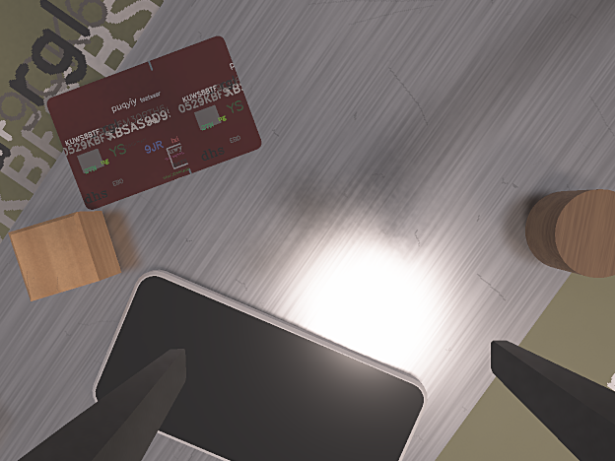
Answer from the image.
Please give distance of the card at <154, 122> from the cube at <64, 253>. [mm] 70 mm.
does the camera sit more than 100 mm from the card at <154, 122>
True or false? True.
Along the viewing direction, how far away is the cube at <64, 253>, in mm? 220 mm.
